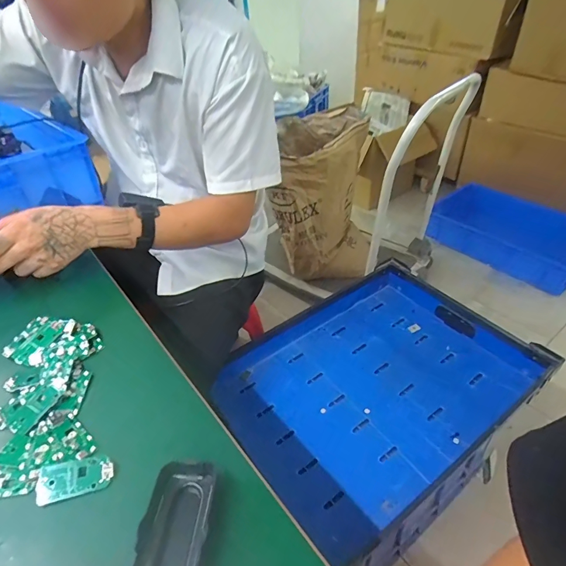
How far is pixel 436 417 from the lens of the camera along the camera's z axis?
0.77 metres

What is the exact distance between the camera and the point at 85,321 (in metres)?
0.53

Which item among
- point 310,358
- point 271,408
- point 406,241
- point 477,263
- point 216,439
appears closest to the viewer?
point 216,439

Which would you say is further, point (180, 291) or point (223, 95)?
point (180, 291)

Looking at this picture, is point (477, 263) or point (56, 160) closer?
point (56, 160)

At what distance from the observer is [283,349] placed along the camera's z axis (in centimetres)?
92.5

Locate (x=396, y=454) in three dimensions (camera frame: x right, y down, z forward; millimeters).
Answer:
(214, 323, 721)

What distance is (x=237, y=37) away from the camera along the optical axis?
0.56 metres

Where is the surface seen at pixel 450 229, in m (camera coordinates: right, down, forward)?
(0.760, -0.243, 1.730)

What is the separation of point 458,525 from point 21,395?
1.00m

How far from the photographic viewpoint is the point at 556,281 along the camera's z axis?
1.53 metres

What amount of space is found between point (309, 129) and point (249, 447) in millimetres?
1003

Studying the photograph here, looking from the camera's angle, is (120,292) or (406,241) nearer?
(120,292)

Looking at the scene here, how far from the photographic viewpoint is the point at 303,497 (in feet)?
2.19

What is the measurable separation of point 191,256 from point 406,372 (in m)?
0.54

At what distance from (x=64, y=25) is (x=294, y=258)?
0.89 meters

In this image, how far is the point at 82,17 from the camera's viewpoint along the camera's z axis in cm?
50.8

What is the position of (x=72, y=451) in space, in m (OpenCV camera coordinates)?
(-0.206, 0.165, 0.372)

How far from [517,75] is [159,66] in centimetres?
154.2

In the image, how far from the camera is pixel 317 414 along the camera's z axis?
0.80 m

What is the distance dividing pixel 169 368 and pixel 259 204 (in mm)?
531

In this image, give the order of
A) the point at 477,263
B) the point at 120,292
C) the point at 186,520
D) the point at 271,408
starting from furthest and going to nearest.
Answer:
the point at 477,263, the point at 271,408, the point at 120,292, the point at 186,520

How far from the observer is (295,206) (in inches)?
46.80
